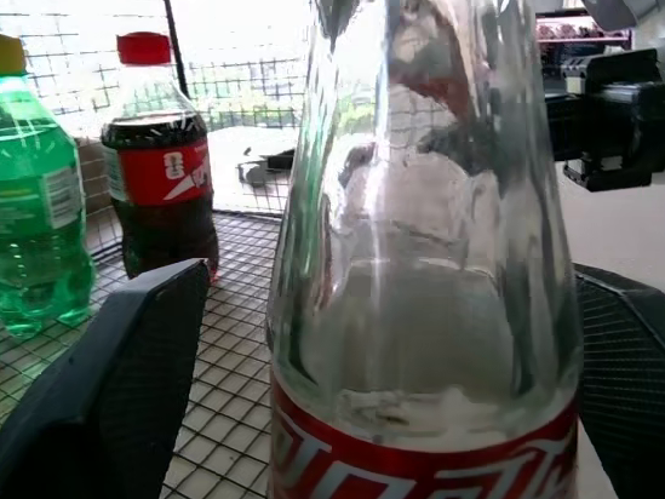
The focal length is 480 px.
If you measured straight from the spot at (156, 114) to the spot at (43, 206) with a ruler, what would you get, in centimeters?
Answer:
8
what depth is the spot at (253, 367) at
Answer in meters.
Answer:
0.23
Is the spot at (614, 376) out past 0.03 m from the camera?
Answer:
Yes
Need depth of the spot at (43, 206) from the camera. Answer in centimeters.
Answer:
24
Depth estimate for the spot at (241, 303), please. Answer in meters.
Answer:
0.29
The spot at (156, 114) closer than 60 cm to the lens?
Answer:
Yes
